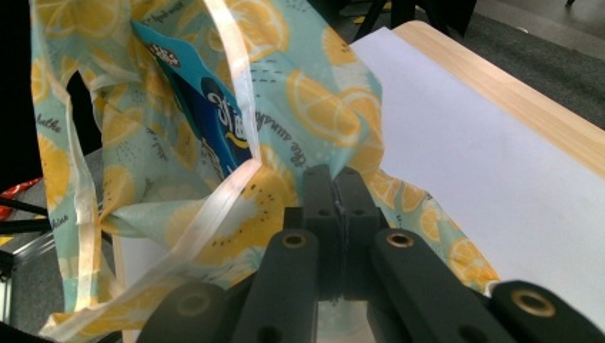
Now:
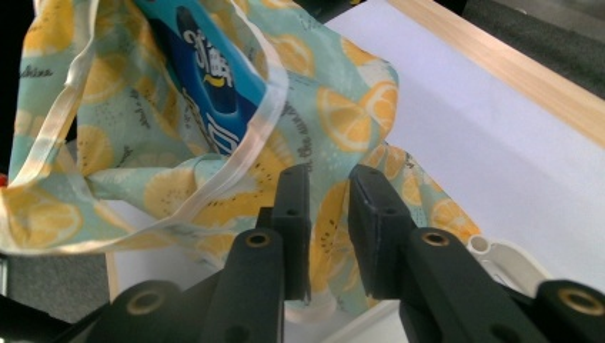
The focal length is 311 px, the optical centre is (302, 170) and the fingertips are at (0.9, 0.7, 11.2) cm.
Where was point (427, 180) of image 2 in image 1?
[444, 216]
